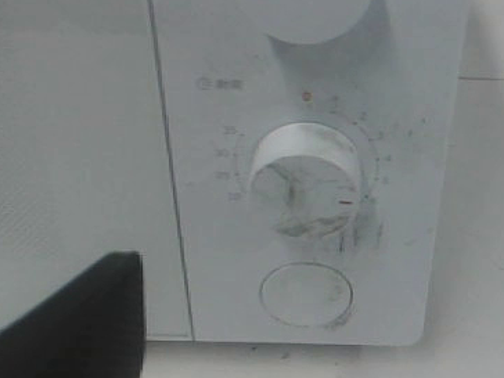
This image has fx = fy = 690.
1. Find the depth of the white microwave @ (184, 24).
A: 11 cm
B: 21 cm
B
2. Find the depth of the round button @ (301, 294).
A: 15 cm
B: 27 cm
C: 82 cm
D: 47 cm
B
3. From the jaws, how far left or right is the white microwave @ (184, 24)?
A: 5 cm right
B: 5 cm left
B
4. Is the target, the round button @ (301, 294), left or right of where the fingers are?
A: right
B: left
B
